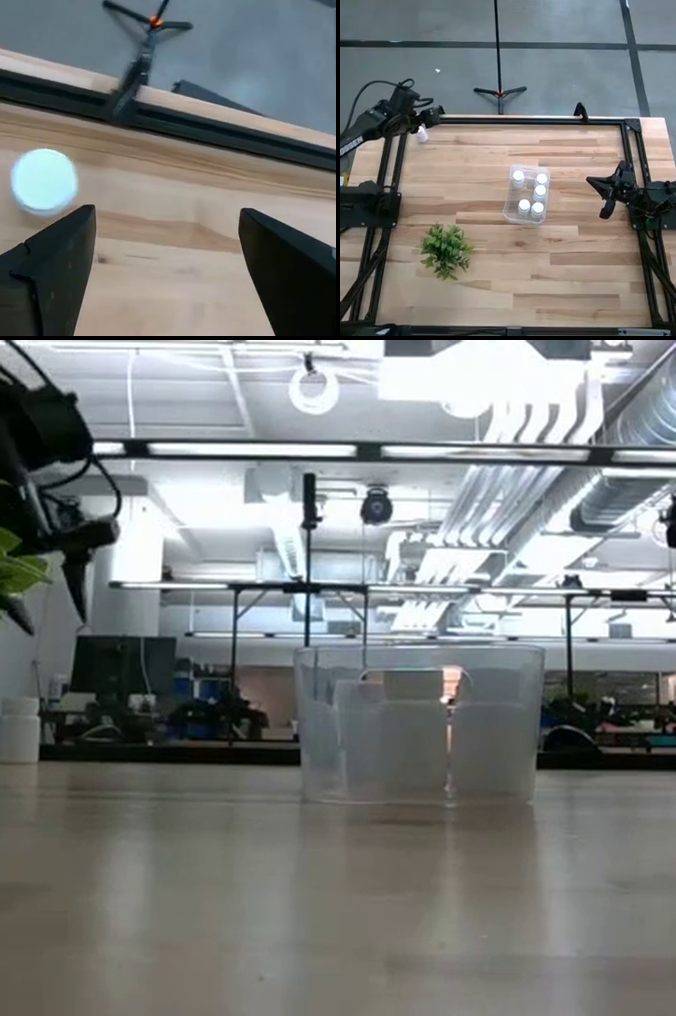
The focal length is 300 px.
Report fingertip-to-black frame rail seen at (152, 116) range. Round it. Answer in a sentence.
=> The straight-line distance between the gripper tips and the black frame rail seen at (152, 116) is 17 cm.
